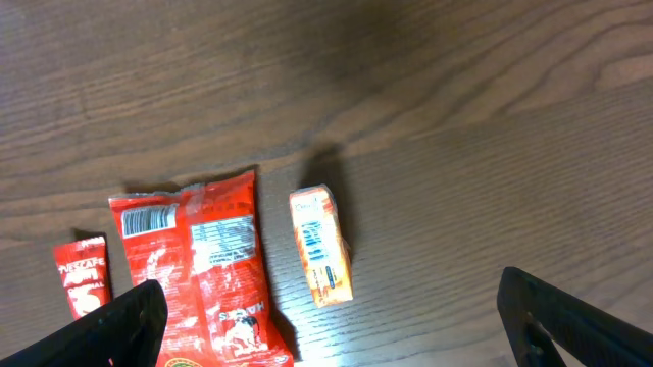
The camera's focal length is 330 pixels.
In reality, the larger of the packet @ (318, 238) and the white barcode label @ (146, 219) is the packet.
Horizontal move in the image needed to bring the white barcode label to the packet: right.
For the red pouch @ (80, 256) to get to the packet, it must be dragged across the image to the right.
